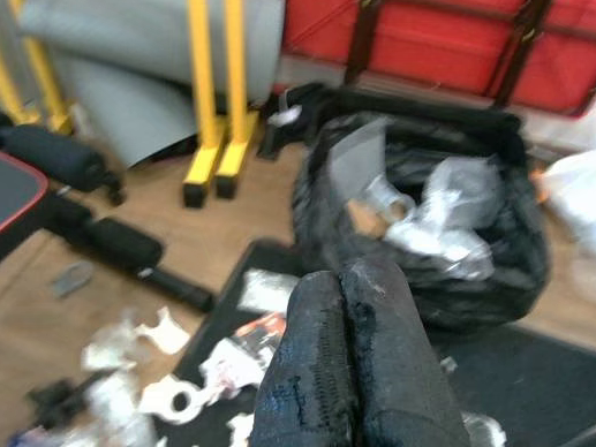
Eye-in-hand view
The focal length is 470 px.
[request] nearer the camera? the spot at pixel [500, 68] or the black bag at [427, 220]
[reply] black bag at [427, 220]
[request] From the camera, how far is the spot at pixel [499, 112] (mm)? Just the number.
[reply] 947
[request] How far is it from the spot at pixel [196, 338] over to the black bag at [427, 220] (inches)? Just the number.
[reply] 20
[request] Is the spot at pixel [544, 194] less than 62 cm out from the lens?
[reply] nope
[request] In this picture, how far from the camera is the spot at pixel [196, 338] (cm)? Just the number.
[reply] 90
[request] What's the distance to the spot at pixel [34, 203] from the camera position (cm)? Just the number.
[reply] 51
